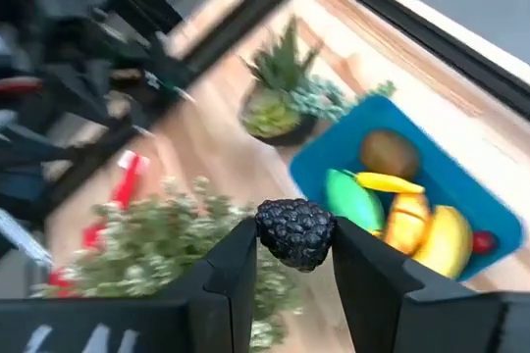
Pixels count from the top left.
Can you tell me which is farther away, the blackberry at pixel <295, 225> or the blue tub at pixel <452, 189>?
blue tub
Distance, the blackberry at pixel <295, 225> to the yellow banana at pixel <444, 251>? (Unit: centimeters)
24
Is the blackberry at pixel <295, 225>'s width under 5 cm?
yes
